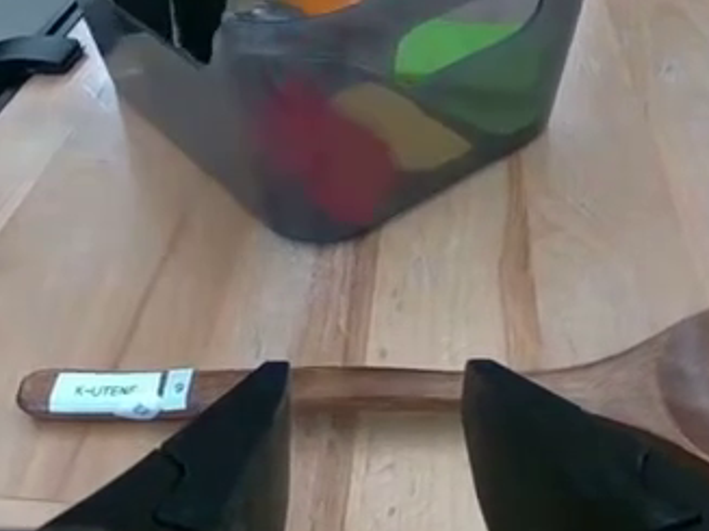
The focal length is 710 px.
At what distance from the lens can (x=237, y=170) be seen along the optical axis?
0.235 m

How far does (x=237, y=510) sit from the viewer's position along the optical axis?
0.209 feet

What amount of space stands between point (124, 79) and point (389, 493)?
0.704ft

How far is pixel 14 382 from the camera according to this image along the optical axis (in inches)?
7.79

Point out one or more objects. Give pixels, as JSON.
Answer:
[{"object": "wooden spoon", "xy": [564, 389]}]

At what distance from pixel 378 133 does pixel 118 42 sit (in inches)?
4.96

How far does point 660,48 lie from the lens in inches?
12.20

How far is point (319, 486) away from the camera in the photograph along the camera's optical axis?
0.169 meters

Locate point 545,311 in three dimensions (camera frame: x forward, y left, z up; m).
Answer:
(0.205, -0.054, -0.013)

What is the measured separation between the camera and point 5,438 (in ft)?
0.605

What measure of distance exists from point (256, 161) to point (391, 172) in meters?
0.044

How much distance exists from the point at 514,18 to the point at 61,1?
11.56 inches

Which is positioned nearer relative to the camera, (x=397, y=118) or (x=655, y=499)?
(x=655, y=499)

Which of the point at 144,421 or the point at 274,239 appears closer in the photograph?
the point at 144,421

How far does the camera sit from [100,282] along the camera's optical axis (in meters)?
0.226

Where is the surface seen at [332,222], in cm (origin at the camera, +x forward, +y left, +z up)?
(22.9, 0.8, 1.4)

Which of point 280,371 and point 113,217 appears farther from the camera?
point 113,217

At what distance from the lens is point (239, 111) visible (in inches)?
8.09
